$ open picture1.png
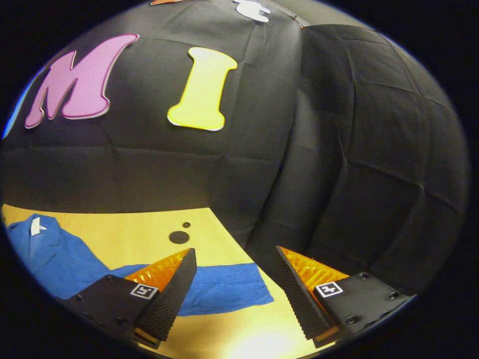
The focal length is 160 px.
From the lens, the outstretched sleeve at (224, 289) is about 0.227 metres away.
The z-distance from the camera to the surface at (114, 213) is 0.365 metres.
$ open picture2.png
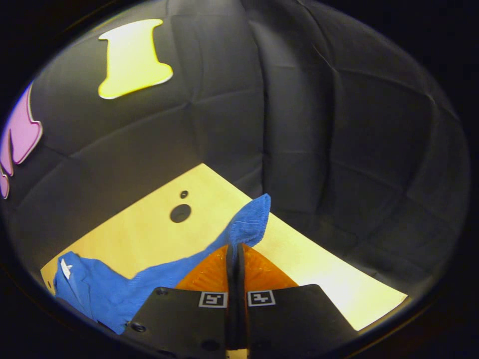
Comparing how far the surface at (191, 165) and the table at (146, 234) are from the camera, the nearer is the table at (146, 234).
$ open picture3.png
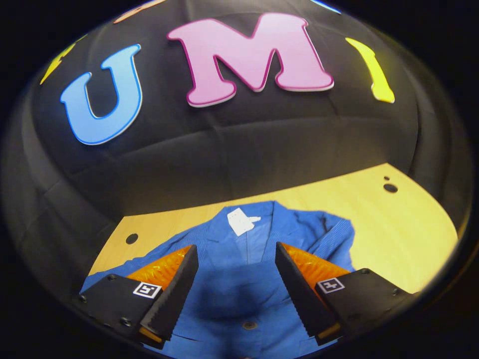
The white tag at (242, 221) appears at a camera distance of 0.389 metres.
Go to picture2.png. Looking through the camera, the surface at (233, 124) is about 0.481 metres away.
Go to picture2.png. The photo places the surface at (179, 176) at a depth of 0.450 metres.
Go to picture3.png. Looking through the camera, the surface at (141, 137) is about 0.343 metres away.
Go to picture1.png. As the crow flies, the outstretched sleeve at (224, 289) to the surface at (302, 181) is 0.520 metres.
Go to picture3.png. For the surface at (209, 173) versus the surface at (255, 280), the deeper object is the surface at (209, 173).
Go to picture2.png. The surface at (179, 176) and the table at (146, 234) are 0.226 metres apart.
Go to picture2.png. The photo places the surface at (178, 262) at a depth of 0.220 metres.
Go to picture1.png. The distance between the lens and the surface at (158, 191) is 0.430 metres.
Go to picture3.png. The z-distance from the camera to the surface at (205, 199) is 0.483 metres.
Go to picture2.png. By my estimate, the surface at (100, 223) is 0.322 metres from the camera.
